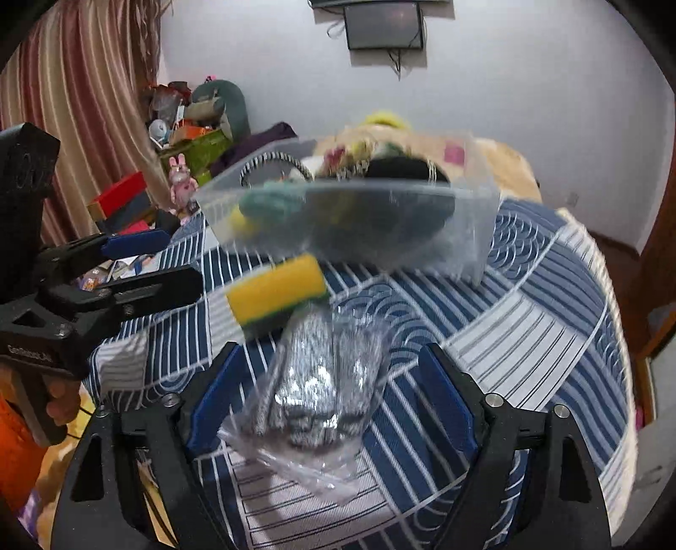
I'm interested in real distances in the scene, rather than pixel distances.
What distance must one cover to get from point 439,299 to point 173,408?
16.1 centimetres

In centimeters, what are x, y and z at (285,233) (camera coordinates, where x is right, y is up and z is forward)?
(-3.5, 3.8, 20.1)

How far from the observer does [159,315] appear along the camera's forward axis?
8.59 inches

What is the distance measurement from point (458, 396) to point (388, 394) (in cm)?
5.9

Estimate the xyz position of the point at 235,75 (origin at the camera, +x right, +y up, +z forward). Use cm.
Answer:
(-63.4, 136.8, 125.2)

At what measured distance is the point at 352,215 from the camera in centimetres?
16.4

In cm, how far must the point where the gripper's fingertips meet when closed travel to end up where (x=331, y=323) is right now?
1.8

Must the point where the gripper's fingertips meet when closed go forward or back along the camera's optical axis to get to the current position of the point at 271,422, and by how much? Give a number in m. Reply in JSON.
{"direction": "back", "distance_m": 0.025}

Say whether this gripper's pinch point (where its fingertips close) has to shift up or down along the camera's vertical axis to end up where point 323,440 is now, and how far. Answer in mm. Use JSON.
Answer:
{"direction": "down", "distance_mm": 34}

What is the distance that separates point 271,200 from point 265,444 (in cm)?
15.6

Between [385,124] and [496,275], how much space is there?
1.41 meters

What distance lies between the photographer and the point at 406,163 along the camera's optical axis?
142 mm

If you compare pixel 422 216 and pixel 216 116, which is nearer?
pixel 422 216

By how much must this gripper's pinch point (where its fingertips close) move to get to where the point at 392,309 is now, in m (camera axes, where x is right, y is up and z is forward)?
(0.039, 0.018, 0.038)

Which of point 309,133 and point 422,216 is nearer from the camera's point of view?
point 422,216

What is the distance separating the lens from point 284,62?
1.14 m

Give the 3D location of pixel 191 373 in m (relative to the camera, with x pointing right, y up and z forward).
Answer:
(-0.101, -0.067, 0.163)

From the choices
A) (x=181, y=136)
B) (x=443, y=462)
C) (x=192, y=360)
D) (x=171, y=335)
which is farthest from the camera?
(x=181, y=136)

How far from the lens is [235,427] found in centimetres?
12.3

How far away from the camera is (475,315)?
0.15m

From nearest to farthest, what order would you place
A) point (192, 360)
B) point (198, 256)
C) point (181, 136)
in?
point (192, 360), point (198, 256), point (181, 136)

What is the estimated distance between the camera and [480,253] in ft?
0.47

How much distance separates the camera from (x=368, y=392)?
11.5cm

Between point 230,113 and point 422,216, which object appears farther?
point 230,113

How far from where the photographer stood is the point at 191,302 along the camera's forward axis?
0.353ft

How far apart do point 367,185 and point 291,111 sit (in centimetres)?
160.9

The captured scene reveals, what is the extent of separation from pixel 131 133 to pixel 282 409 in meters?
1.95
